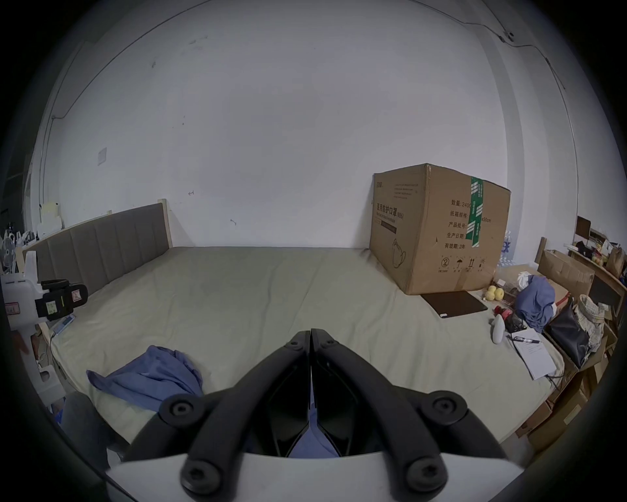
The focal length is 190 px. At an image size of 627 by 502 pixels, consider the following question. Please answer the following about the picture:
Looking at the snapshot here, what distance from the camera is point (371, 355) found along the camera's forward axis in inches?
15.35

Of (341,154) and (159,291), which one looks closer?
(159,291)

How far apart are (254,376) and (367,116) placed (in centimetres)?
129.7

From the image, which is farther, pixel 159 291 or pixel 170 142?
pixel 170 142

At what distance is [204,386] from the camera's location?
27.4 centimetres

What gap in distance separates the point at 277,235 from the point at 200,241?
1.919ft

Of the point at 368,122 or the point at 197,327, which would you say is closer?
the point at 197,327

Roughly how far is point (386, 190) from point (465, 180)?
428 millimetres

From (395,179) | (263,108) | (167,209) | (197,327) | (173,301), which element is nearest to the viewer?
(197,327)

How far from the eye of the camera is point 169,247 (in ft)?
3.770

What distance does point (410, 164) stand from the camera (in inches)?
40.75

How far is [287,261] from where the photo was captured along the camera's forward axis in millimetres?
955

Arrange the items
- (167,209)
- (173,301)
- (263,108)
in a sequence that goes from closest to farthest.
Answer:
(173,301) → (263,108) → (167,209)

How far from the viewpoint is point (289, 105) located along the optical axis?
91.4 centimetres

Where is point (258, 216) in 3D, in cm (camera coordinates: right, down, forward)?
(-35.7, -22.3, 115.0)

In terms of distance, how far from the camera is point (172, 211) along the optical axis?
111.5 centimetres

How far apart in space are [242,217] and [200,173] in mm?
446

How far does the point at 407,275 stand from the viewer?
0.669m

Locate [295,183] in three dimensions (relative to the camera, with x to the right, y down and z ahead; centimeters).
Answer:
(-11.3, -41.8, 108.5)

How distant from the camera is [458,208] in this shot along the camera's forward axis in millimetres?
536

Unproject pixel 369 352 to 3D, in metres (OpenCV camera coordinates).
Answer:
(0.136, 0.246, 0.400)

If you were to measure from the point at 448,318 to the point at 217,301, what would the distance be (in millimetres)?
794

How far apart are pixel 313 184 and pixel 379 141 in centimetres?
51.3
